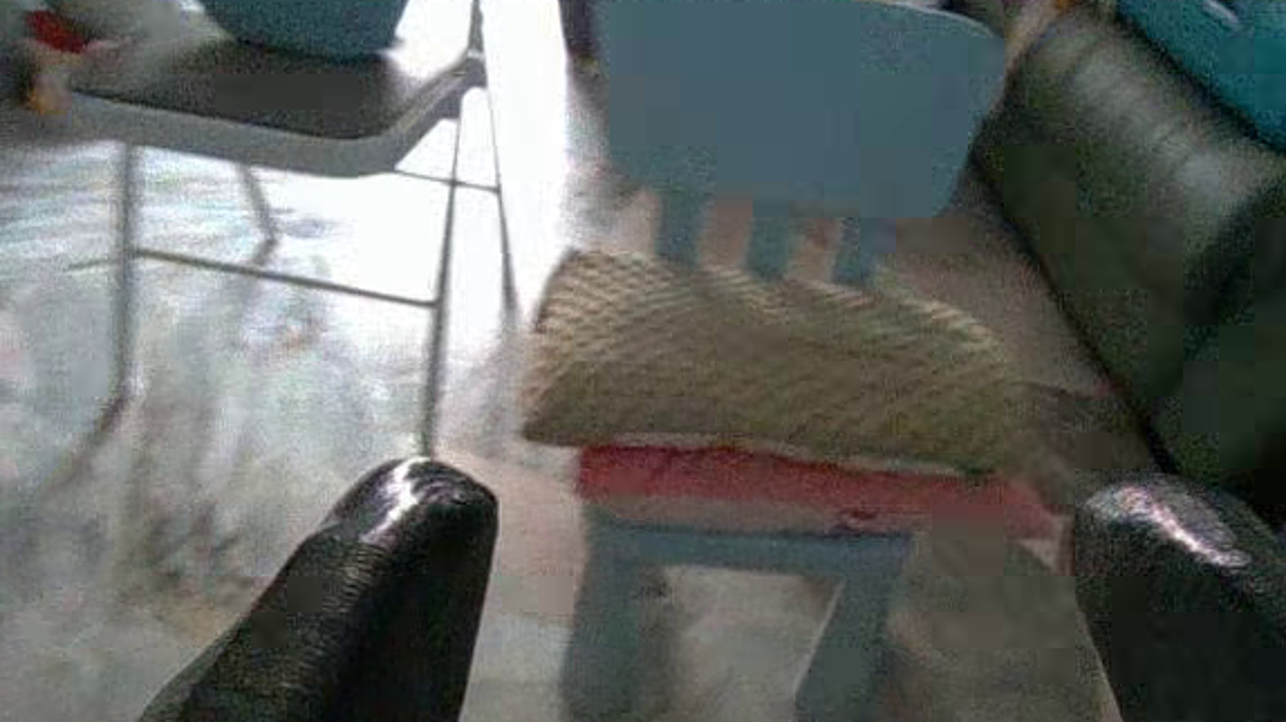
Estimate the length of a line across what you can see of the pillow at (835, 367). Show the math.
Actual size ≈ 41.1 cm
Opposite edges: (533, 345), (1015, 381)
Size in the image = √((1015 − 533)² + (381 − 345)²) = 483 px
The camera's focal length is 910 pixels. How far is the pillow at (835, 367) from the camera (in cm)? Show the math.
Distance = focal length × actual size / size in the image = 910 × 41.1 / 483 = 77.4 cm
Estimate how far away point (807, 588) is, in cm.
111.0
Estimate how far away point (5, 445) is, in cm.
108.0
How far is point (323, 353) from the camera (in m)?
1.277
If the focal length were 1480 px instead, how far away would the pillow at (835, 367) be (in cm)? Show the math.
Distance = focal length × actual size / size in the image = 1480 × 41.1 / 483 = 125.9 cm
